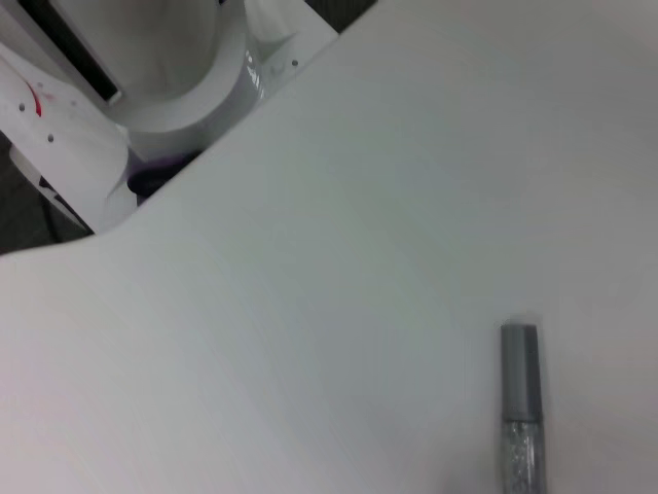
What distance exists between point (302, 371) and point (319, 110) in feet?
0.327

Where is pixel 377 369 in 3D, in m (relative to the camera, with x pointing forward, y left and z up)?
(0.222, -0.015, -0.043)

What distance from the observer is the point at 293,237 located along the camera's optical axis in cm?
23.3

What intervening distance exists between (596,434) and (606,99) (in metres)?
0.125

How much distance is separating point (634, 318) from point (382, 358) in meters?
0.091

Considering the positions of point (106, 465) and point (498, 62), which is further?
point (498, 62)

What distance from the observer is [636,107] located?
24.0cm

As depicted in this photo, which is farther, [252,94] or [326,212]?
[252,94]

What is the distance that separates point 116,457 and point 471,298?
137mm

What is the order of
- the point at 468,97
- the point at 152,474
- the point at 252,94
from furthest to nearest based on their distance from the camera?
the point at 252,94
the point at 468,97
the point at 152,474

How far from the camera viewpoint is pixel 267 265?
0.231 m

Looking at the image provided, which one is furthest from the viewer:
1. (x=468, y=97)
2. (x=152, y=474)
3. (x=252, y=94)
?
(x=252, y=94)

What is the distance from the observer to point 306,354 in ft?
0.734

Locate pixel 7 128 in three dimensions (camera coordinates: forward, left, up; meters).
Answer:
(0.781, 0.408, 0.149)

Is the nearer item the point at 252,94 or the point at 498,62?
the point at 498,62

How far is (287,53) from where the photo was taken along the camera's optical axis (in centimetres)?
78.9

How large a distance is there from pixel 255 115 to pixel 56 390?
0.124 m

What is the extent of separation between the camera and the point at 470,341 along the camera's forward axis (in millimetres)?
224

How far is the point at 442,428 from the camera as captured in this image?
218mm

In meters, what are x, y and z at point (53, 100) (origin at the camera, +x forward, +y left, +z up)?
(0.770, 0.345, 0.181)

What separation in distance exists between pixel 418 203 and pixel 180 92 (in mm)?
507

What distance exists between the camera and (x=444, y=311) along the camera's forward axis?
0.226 m

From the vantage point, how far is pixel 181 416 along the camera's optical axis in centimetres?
22.0
